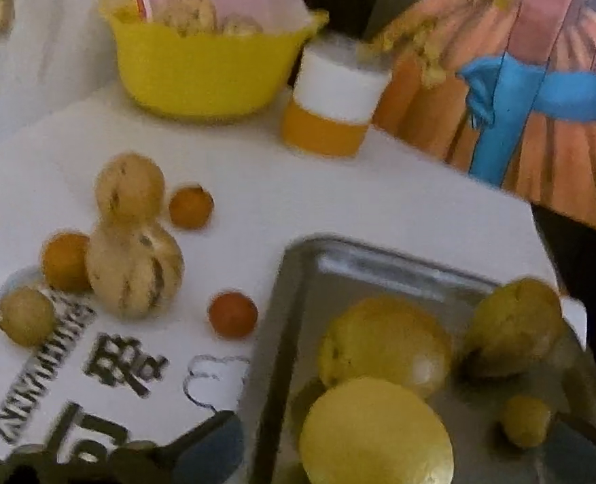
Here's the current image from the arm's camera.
1. Which object lies further away from the lens, pixel (583, 368) or pixel (340, 228)?
Pixel (340, 228).
2. Depth check: is pixel (370, 294) in front of pixel (524, 461) from the camera's point of view? Write 1 for yes and 0 for no.
0
3. In three-dimensional space, how far apart are pixel (583, 368) and pixel (262, 254) in cm? Roughly is fine.
22 centimeters.
4. I want to know how far pixel (39, 357) is from the camera. (in cm) Roughly is fine.
21 centimeters.
5. Find out if pixel (262, 254) is farther than 80 centimeters from the camera
Write 1 for yes and 0 for no.
0
6. I want to know how far pixel (530, 314) is from the camera. (in cm) Roughly is fine.
25 centimeters.
